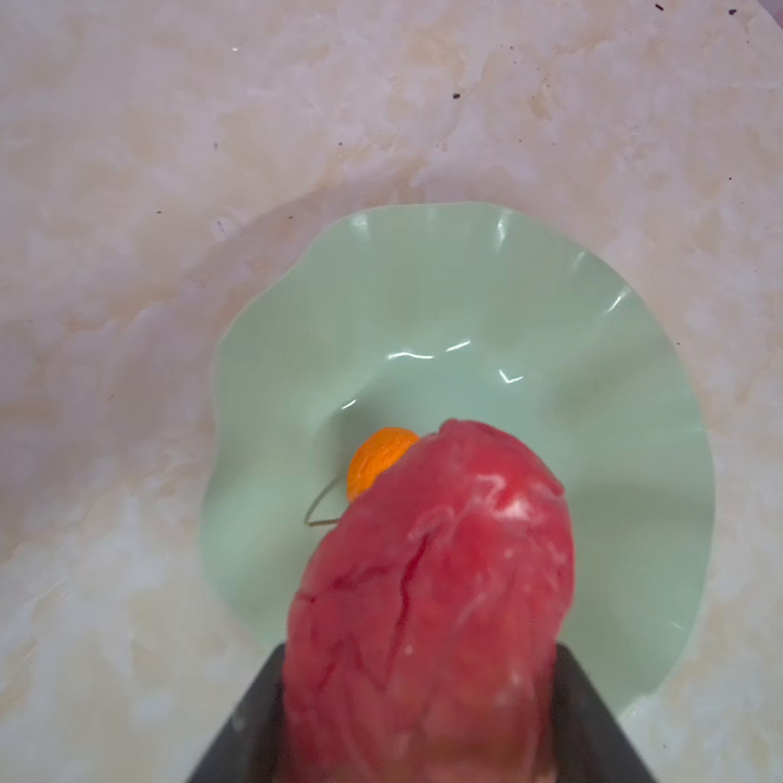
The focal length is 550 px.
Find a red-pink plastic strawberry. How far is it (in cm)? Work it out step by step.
Position in the image: (431, 552)
Edge pixels: (287, 624), (556, 650)
Size in pixels = √((556 - 287)² + (650 - 624)²) = 270 px
Real size ≈ 4.1 cm
Distance = focal length × real size / size in pixels = 550 × 4.1 / 270 = 8.4 cm
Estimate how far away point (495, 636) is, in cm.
7.9
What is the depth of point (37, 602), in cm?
23.8
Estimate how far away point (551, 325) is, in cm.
28.4
